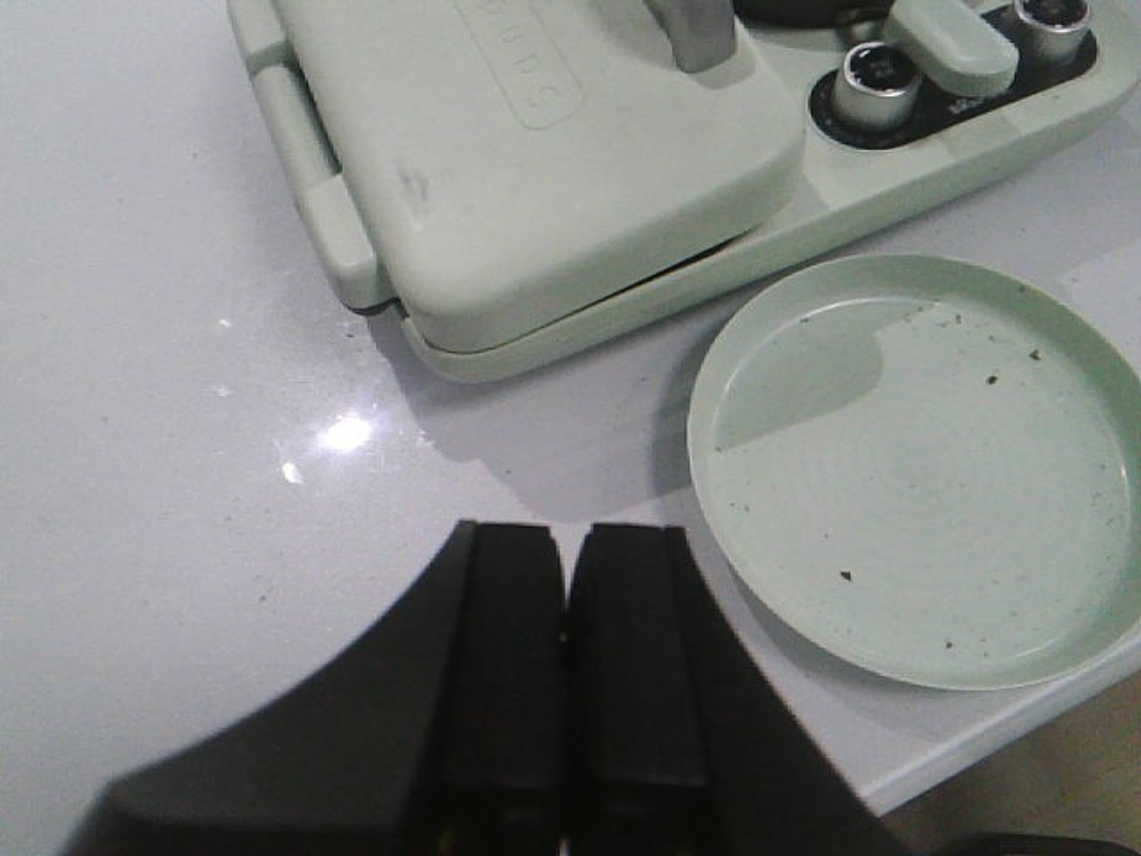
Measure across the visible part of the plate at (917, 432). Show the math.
Actual size ≈ 18.1 cm
Opposite edges: (914, 257), (914, 682)
Size in pixels = 682 − 257 = 425 px
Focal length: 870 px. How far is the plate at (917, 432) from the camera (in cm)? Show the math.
Depth = focal length × actual size / size in pixels = 870 × 18.1 / 425 = 37.1 cm
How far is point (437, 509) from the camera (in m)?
0.369
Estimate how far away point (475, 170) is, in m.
0.325
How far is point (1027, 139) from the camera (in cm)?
37.3
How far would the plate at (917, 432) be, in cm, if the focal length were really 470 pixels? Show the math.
Depth = focal length × actual size / size in pixels = 470 × 18.1 / 425 = 20.0 cm
